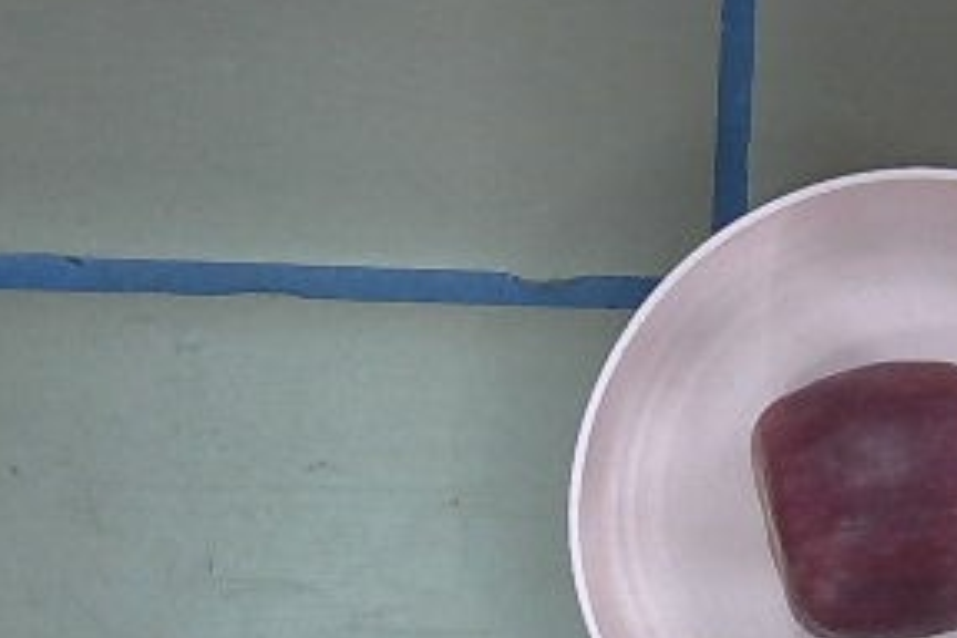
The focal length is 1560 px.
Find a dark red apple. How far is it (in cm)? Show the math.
Position in the image: (885, 480)
Edge pixels: (857, 367), (921, 635)
Span in pixels = √((921 − 857)² + (635 − 367)²) = 276 px
True span ≈ 7.0 cm
Distance = focal length × true span / span in pixels = 1560 × 7.0 / 276 = 39.6 cm
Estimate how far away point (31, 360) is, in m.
0.45
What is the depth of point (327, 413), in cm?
45.4
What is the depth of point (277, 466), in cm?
45.6
